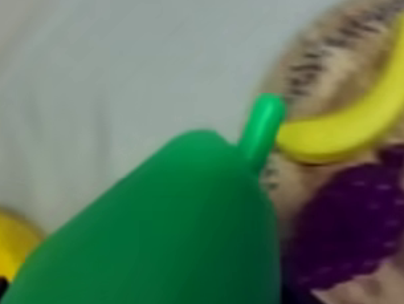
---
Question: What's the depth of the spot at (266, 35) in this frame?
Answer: 43.0 centimetres

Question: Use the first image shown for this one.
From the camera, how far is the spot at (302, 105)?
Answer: 40.2 centimetres

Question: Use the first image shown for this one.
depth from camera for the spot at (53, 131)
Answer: 48.4 centimetres

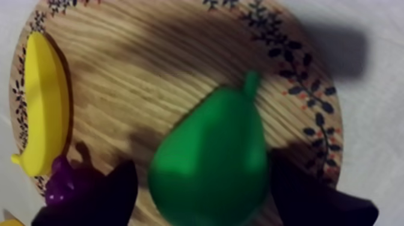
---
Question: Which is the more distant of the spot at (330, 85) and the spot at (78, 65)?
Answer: The spot at (78, 65)

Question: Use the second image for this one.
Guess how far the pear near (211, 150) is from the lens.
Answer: 11.4 centimetres

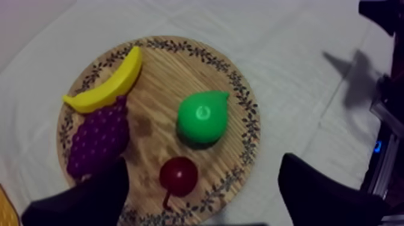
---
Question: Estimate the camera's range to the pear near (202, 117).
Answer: 29.8 centimetres

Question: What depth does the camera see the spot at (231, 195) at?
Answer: 30.9 centimetres

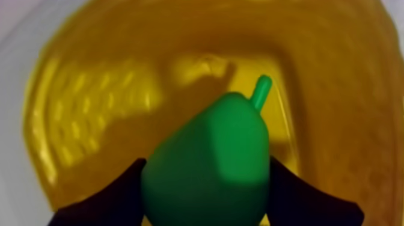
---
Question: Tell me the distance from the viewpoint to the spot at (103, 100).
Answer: 17.3 centimetres

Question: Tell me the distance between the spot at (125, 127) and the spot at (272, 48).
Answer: 13.8 centimetres

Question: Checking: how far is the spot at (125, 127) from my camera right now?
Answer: 18.6 centimetres

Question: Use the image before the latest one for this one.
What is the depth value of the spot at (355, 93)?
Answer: 40.0 centimetres

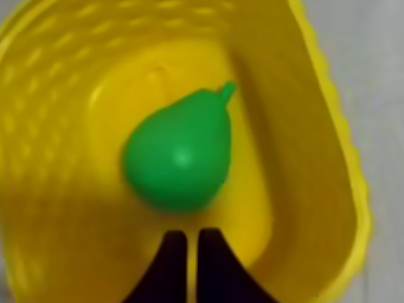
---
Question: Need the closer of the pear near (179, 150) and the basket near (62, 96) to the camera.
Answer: The pear

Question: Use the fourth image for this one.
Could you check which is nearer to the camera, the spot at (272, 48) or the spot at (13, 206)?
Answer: The spot at (272, 48)

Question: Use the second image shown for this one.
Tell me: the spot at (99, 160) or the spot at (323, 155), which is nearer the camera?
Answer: The spot at (323, 155)

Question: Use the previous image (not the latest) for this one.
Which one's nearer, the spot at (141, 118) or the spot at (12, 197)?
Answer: The spot at (141, 118)

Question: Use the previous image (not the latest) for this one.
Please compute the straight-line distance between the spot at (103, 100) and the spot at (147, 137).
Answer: 4.9 centimetres

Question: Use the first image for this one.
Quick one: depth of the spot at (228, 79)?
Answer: 43.6 centimetres

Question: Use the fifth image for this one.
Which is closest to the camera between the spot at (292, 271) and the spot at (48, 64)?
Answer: The spot at (292, 271)

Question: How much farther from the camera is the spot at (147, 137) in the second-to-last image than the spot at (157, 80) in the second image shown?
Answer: 3.5 centimetres

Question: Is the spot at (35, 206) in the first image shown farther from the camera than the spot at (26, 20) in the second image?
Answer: Yep

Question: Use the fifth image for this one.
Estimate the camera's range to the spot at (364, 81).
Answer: 33.8 centimetres

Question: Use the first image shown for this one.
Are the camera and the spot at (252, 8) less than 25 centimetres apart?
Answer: Nope

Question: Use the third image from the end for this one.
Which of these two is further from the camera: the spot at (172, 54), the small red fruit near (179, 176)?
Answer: The spot at (172, 54)

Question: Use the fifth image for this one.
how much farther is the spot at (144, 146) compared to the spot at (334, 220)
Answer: 5.7 centimetres

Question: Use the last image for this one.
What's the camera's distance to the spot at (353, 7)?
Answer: 35.2 centimetres

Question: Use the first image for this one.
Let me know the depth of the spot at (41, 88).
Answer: 49.5 centimetres

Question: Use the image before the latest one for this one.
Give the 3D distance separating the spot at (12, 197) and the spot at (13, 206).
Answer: 2.5 centimetres

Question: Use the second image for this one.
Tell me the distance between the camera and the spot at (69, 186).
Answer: 16.2 centimetres

